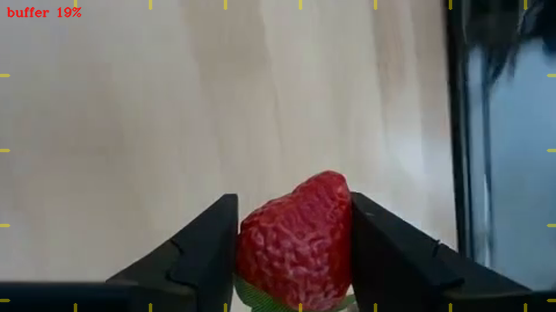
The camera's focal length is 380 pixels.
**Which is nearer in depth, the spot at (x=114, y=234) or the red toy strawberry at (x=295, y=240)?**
red toy strawberry at (x=295, y=240)

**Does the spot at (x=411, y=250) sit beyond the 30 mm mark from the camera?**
yes

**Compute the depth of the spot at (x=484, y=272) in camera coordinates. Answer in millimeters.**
65

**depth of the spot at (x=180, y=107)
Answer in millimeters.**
179

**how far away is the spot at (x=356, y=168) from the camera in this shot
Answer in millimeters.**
256

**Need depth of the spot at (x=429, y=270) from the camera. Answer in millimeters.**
64

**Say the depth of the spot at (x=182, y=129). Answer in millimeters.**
182

